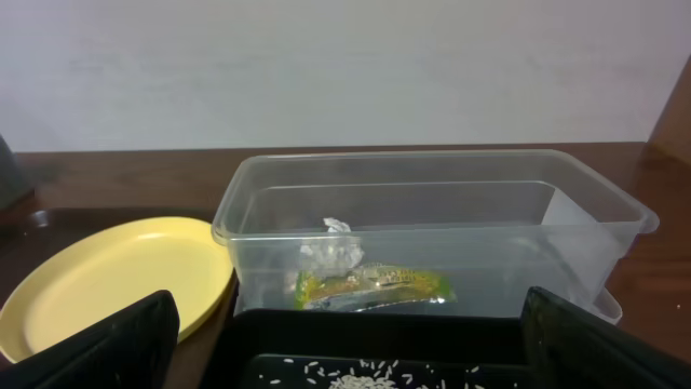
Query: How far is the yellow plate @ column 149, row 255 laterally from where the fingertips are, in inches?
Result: Roughly 8.1 inches to the left.
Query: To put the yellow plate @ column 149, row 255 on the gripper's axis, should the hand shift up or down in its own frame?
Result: It's down in the gripper's frame.
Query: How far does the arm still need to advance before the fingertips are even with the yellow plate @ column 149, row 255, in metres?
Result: 0.233 metres forward.
